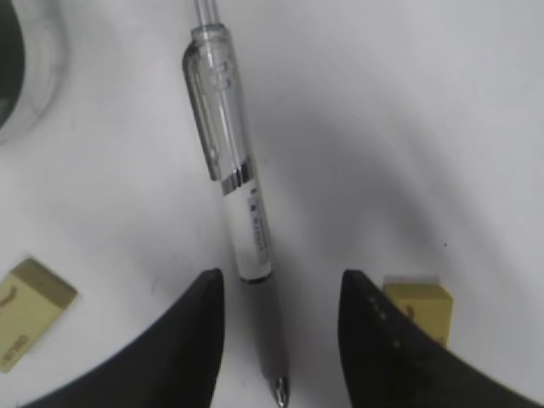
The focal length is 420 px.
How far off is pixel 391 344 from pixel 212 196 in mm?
84

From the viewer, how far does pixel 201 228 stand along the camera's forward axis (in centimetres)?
14.9

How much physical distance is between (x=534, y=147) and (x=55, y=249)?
6.77 inches

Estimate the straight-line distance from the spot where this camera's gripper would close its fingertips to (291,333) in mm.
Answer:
45

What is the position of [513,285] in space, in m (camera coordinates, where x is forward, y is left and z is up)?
(0.160, -0.091, -0.037)

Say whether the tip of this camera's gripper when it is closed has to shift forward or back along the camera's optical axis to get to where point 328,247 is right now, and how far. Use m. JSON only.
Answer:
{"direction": "forward", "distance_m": 0.033}

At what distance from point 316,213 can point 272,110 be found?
40 millimetres

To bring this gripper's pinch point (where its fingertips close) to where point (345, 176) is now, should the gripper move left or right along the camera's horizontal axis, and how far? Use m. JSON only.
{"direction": "right", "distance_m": 0.023}

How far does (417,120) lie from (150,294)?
11.4cm

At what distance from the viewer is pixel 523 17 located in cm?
13.8

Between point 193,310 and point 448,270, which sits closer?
point 193,310

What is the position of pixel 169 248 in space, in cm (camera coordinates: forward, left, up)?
(15.0, 3.7, -2.2)

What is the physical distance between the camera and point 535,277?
0.16 meters

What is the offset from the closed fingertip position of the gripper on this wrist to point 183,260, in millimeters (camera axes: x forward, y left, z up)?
(32, 35, 9)

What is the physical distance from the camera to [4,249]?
0.15 m

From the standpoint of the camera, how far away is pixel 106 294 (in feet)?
0.50

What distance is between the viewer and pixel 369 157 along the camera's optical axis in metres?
0.15

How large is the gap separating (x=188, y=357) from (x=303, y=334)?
9.0 cm

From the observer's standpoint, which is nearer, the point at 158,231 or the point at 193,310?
the point at 193,310

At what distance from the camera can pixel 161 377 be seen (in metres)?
0.07

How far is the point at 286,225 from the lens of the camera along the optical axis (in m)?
0.15

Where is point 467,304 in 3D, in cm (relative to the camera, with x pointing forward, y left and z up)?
(16.1, -7.4, -4.4)

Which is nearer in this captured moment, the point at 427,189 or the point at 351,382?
the point at 351,382

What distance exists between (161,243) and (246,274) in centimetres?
3.3

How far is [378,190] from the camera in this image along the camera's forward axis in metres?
0.15
